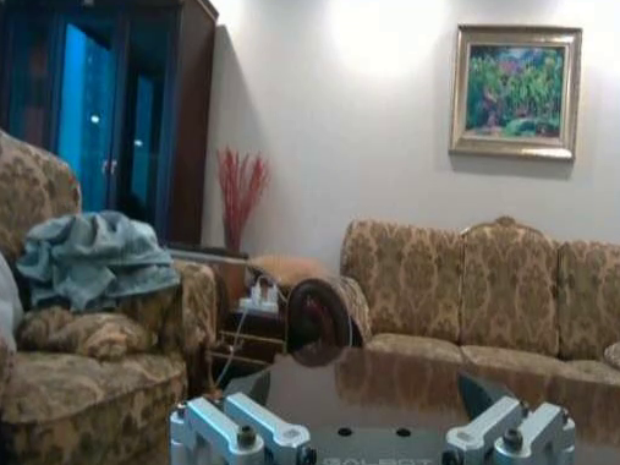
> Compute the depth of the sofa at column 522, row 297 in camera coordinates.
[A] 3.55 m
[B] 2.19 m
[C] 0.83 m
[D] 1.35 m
[B]
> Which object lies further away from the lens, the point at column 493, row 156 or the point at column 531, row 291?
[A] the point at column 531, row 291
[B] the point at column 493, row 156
[B]
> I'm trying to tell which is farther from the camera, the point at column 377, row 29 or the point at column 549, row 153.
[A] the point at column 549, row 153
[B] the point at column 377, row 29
[B]
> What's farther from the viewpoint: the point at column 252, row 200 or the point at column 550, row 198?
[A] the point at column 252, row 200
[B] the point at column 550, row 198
[A]
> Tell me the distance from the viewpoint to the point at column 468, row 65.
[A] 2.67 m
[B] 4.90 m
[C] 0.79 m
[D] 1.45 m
[A]
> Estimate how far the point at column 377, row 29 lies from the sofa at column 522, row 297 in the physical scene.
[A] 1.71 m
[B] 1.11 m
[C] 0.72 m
[A]
